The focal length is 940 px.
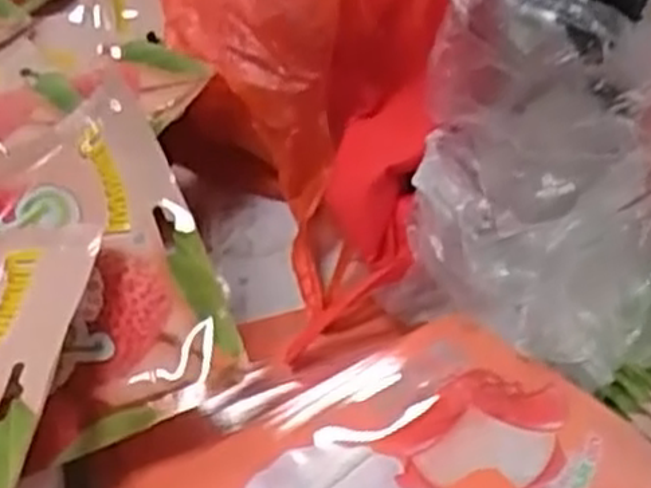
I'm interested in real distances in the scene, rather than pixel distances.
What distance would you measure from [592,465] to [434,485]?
0.060 meters

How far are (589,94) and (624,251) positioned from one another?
0.064 meters

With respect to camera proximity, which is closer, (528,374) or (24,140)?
(528,374)

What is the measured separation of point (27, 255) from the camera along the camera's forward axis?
0.389 m

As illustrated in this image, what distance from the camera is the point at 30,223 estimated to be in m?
0.411

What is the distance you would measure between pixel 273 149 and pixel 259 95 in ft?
0.115

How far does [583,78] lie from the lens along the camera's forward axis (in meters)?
0.366

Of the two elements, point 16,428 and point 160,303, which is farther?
point 160,303

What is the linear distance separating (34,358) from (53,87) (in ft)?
0.663

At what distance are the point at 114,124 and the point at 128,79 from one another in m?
0.046

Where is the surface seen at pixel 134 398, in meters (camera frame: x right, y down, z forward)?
(-0.075, 0.061, 0.374)

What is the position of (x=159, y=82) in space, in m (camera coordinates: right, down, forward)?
(-0.084, -0.082, 0.482)

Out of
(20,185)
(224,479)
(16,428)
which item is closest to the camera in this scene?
(16,428)

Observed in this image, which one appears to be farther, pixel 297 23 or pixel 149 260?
pixel 297 23

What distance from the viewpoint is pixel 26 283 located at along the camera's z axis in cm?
37.4

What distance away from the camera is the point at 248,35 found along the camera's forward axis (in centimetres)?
45.9

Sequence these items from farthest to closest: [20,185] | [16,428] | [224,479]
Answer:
1. [20,185]
2. [224,479]
3. [16,428]

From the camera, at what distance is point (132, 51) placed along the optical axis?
0.500 metres

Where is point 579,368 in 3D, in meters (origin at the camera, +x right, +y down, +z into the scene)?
(0.102, 0.050, 0.370)

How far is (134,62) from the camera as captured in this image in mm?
498

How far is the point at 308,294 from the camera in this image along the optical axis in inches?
18.04

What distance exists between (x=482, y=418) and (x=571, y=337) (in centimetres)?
5.0

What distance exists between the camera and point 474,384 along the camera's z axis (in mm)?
377
